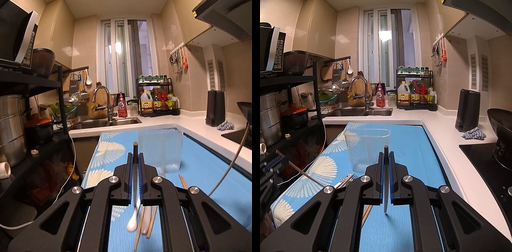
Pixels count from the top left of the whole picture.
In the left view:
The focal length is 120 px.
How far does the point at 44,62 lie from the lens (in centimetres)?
49.8

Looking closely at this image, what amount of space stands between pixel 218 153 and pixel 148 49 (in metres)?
1.51

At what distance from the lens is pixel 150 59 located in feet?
4.47

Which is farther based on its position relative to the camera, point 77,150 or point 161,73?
point 161,73

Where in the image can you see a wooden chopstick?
(134, 149)

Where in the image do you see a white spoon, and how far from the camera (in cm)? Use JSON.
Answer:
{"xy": [134, 218], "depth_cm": 20.7}

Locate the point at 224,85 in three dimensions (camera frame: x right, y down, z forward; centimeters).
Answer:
(90.0, -38.0, 77.1)

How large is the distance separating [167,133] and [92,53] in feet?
4.60

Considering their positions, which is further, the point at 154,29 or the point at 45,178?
the point at 154,29

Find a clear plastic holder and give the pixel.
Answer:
[160,149]

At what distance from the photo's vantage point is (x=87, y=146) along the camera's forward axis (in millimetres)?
865

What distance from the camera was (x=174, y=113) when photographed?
1180mm

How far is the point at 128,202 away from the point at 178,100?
1.20 meters

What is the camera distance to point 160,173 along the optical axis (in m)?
0.37

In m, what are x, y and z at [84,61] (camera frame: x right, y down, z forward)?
(-0.524, -0.792, 1.259)

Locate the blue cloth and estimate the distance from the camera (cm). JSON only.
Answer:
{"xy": [209, 170], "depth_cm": 32.8}

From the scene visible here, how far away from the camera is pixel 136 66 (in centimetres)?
139.7

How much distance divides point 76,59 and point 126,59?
25.34 inches

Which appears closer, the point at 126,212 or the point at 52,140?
the point at 126,212

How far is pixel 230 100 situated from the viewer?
0.77 metres

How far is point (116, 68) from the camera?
140.6 cm
